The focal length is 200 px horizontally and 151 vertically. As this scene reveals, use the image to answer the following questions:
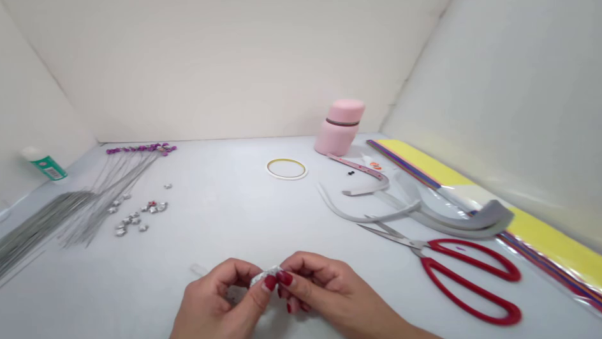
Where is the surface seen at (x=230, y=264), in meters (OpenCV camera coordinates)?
(-0.067, 0.121, 0.191)

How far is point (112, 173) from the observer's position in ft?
1.074

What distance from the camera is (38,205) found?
232 millimetres

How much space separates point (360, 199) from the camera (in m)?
0.412

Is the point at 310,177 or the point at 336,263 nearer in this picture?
the point at 336,263

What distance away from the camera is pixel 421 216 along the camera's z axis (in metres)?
0.408

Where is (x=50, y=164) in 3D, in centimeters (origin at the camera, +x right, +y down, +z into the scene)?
(-45.6, -0.6, 24.9)

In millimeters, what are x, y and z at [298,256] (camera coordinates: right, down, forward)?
(-6, 117, 223)

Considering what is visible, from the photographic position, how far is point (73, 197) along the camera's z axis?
0.264m

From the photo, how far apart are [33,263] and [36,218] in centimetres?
10.0

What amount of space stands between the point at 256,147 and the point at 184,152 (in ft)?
0.611

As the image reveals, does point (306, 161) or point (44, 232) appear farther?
point (306, 161)

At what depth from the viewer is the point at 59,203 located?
246mm

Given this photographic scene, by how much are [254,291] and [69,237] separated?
0.943 feet

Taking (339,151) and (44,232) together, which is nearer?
(44,232)

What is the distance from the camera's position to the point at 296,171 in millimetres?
450

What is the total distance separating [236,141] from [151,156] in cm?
22.4

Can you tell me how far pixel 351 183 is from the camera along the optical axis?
44.5cm

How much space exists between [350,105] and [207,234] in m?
0.414

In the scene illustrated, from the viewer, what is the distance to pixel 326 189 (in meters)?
0.418

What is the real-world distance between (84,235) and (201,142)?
1.151 ft
